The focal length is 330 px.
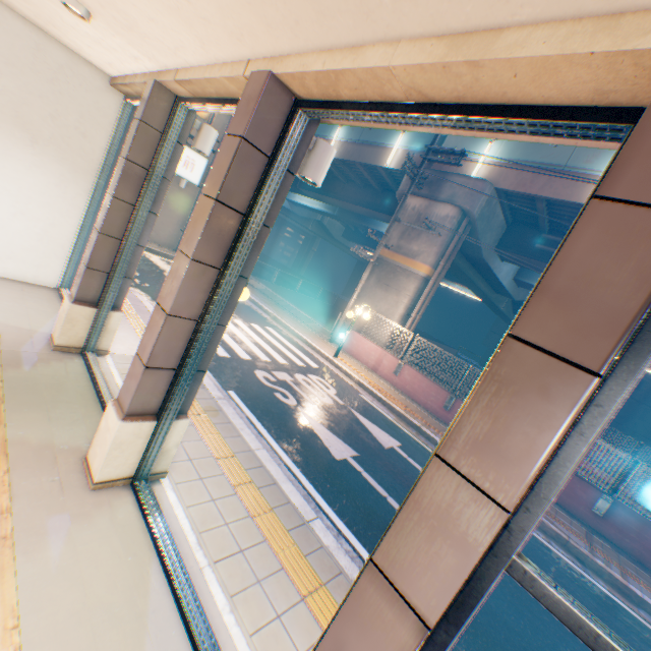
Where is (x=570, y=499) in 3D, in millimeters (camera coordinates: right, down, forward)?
(6864, 4895, 9133)

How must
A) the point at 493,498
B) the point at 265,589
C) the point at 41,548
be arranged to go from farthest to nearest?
the point at 265,589 → the point at 41,548 → the point at 493,498

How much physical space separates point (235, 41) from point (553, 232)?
1724 centimetres

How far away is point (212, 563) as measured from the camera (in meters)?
3.17

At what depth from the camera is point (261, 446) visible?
5.66m

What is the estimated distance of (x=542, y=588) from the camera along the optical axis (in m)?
1.30

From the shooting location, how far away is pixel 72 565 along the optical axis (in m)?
2.63

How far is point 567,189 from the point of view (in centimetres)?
1241

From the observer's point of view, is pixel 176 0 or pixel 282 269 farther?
pixel 282 269

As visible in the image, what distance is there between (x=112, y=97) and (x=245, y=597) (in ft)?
27.7

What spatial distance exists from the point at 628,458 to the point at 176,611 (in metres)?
10.8

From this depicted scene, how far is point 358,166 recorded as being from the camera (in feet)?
65.6

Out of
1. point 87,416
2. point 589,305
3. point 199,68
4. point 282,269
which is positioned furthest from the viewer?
point 282,269

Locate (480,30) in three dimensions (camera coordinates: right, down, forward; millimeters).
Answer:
(761, -1450, 1598)

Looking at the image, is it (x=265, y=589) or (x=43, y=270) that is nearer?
(x=265, y=589)

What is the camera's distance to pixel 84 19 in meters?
3.84

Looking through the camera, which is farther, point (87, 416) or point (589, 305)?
point (87, 416)

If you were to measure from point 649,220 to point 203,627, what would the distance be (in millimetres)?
3733

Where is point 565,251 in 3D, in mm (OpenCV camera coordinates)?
(880, -271, 1195)

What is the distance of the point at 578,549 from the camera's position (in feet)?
24.0

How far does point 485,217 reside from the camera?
14953 mm

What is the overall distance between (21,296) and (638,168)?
8.41 metres

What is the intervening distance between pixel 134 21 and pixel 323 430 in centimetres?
705
